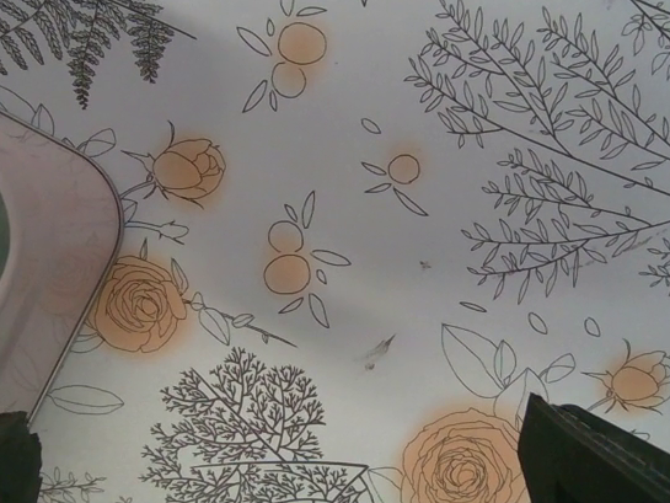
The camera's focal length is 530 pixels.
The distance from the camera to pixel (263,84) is 13.9 cm.
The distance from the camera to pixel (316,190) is 14.3 cm.
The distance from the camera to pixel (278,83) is 14.0 cm.
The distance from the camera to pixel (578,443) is 8.7 cm.
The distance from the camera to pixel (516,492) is 15.6 cm.
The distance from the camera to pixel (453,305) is 15.0 cm.
